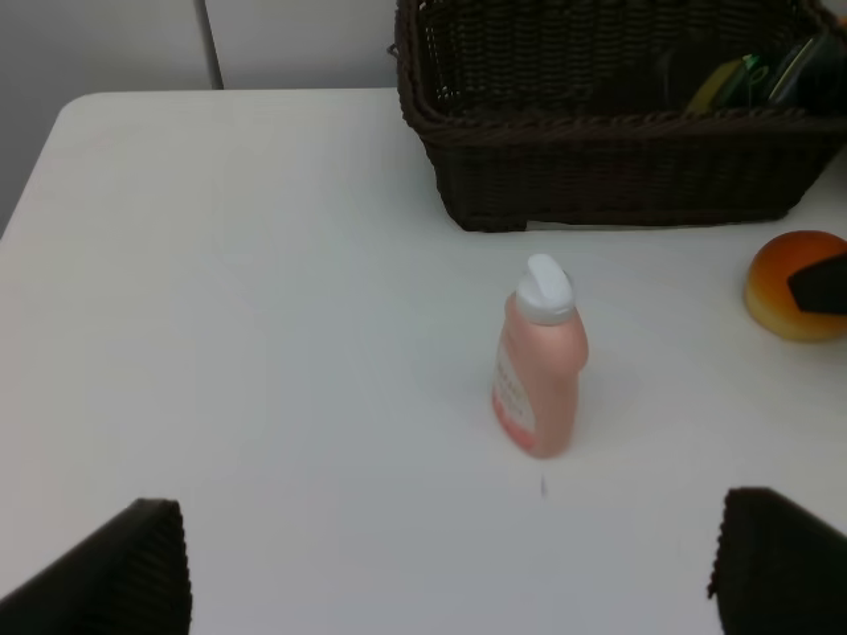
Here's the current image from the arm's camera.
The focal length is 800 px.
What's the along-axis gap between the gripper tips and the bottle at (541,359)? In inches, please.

9.0 in

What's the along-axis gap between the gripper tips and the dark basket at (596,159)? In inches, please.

15.0 in

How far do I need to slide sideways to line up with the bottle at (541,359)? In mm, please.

Right by 49 mm

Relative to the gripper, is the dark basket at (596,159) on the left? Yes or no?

No

